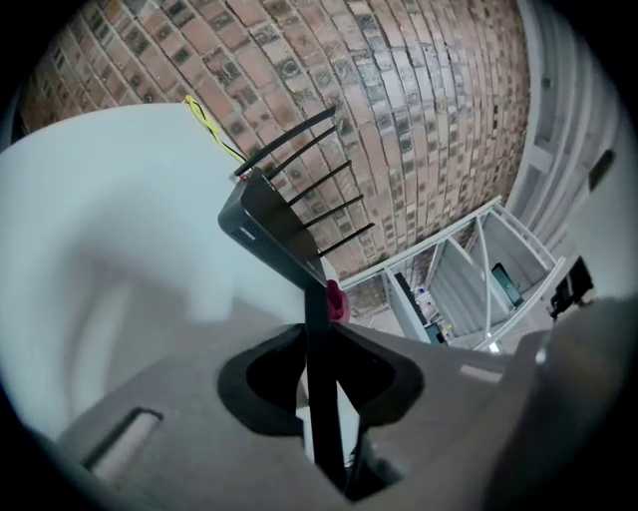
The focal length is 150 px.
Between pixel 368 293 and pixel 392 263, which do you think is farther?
pixel 368 293

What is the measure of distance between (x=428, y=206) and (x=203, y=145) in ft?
2.771

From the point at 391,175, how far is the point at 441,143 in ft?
0.834

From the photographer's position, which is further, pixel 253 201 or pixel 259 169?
pixel 259 169

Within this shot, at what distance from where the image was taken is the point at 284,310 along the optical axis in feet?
0.714

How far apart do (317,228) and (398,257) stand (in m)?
0.503

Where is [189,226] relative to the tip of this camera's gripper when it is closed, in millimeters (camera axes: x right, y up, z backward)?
(-140, 80, -18)

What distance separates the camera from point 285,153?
0.364 m

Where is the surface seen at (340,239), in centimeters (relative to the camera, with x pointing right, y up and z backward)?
(9.9, 5.4, -64.9)

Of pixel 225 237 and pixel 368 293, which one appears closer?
pixel 225 237

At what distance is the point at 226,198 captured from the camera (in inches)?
8.22

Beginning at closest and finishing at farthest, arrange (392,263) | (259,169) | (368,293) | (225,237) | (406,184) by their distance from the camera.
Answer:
(225,237)
(259,169)
(406,184)
(392,263)
(368,293)

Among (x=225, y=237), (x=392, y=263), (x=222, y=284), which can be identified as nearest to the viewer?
(x=222, y=284)

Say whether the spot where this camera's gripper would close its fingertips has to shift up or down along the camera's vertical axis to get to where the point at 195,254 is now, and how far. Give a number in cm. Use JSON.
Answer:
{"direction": "up", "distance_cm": 5.1}

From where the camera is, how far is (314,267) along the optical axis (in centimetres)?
30.8

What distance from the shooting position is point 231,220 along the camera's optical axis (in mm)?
166

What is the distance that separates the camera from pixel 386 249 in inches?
30.78

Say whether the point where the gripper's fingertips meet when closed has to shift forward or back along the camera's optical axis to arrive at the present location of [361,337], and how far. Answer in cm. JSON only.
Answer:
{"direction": "back", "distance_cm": 3.7}

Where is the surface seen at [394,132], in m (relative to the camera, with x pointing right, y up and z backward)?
(0.237, 0.368, -0.364)

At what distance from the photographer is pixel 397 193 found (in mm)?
534

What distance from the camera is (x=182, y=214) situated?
0.124 metres

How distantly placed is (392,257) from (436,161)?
52.1 cm

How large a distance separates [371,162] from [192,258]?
51.6cm

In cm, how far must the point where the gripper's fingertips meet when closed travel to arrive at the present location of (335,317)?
24.8

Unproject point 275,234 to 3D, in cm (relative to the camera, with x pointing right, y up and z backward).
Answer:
(-6.0, 2.5, -21.0)

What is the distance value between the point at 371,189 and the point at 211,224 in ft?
1.662

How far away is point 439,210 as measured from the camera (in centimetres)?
65.2
